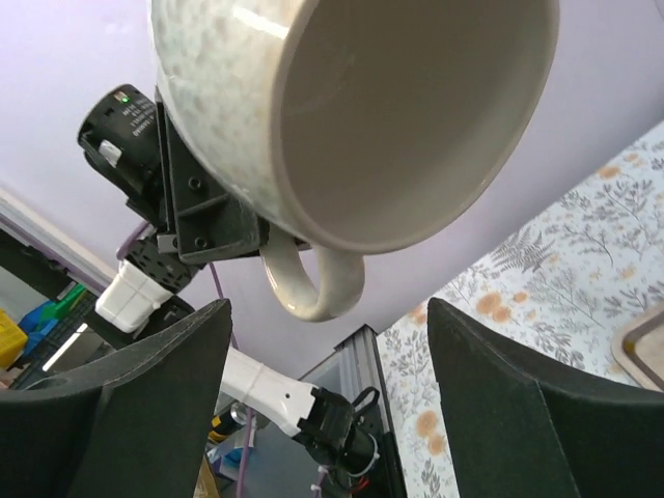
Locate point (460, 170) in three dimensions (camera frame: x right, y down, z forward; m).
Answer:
(0.037, -0.024, 0.117)

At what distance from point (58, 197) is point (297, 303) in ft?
2.601

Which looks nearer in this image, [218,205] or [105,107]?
[218,205]

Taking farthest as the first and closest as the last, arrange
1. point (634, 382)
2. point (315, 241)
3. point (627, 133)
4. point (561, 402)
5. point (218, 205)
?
point (627, 133) > point (634, 382) > point (218, 205) > point (315, 241) > point (561, 402)

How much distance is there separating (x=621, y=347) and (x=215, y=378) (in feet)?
1.625

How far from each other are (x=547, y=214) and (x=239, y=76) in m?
0.765

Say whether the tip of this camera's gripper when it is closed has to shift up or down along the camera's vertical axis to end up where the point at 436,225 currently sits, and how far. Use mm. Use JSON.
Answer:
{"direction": "up", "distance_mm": 27}

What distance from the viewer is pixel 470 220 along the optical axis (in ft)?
2.605

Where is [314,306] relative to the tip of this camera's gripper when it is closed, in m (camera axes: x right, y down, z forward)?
(-0.004, -0.002, -0.017)

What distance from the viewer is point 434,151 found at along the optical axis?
0.403 ft

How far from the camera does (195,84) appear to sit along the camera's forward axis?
0.082m

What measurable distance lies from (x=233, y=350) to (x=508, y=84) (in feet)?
1.776

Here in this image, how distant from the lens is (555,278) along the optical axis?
0.608 m

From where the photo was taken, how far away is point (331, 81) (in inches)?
5.23

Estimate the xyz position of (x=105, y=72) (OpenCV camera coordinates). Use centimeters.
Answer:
(-37.4, -29.9, 66.4)

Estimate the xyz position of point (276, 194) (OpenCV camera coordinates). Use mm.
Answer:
(-11, -12, 80)

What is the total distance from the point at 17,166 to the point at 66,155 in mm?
94

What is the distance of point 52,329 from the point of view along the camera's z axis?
99.28 inches

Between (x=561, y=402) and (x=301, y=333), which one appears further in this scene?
(x=301, y=333)

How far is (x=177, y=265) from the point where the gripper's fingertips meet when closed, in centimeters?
22.6

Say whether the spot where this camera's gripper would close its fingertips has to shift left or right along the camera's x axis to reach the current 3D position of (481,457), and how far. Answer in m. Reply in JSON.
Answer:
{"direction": "right", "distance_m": 0.036}

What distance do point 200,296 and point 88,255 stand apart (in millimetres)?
226

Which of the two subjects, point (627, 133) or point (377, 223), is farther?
point (627, 133)

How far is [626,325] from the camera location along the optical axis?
0.471 meters

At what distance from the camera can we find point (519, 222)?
800 mm

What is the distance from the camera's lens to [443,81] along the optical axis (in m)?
0.120

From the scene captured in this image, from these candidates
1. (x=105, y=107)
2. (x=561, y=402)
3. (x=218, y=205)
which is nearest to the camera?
(x=561, y=402)
